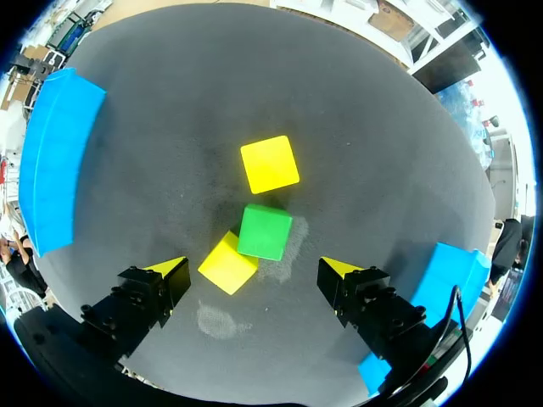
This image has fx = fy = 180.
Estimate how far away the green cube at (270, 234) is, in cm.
10.9
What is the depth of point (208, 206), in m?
0.133
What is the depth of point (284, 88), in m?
0.124
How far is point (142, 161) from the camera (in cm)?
13.2
